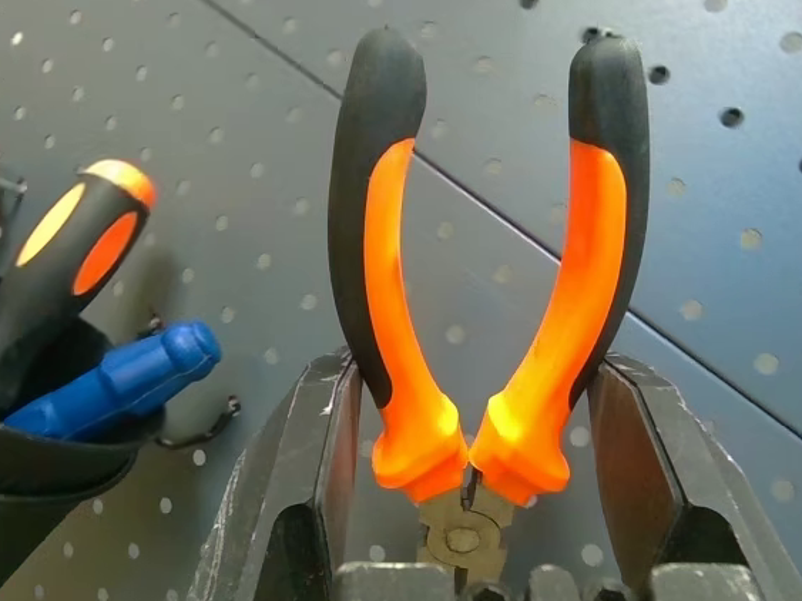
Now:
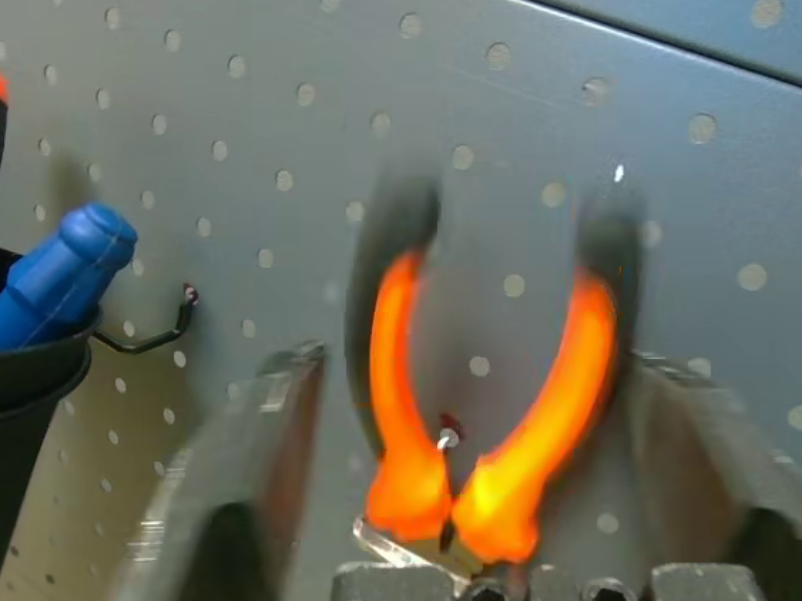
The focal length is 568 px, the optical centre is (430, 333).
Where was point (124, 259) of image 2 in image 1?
[204, 374]
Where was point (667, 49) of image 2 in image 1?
[694, 359]
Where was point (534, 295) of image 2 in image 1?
[542, 511]
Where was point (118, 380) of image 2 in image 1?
hidden
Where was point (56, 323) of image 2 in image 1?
[126, 414]
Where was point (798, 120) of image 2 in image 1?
[780, 446]
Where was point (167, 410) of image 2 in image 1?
[165, 500]
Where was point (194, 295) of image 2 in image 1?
[236, 407]
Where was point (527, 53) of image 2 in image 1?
hidden
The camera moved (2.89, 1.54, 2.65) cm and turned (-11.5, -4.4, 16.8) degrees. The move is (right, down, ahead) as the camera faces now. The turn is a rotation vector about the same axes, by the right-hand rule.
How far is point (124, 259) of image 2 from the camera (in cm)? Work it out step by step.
Match in image 1: (204, 374)
Lens distortion: small
With the camera's turn undone = (204, 374) rotated by (11.5, 4.4, -16.8) degrees = (258, 317)
Shift in x = 258 − 124 = 134 px
Pixels from centre = 258 − 430 = -172 px
Depth = (focal length × move right − pixels from centre × move ahead) ÷ shift = (568 × 2.89 − (-172) × 2.65) ÷ 134 = (1641.52 − (-455.8)) ÷ 134 = 2097.32 ÷ 134 = 15.7 cm
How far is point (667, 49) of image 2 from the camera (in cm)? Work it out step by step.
Match in image 1: (694, 359)
Lens distortion: small
With the camera's turn undone = (694, 359) rotated by (11.5, 4.4, -16.8) degrees = (735, 155)
Shift in y = 155 − 49 = 106 px
Pixels from centre = 155 − 333 = -178 px
Depth = (focal length × move down − pixels from centre × move ahead) ÷ shift = (568 × 1.54 − (-178) × 2.65) ÷ 106 = (874.72 − (-471.7)) ÷ 106 = 1346.42 ÷ 106 = 12.7 cm
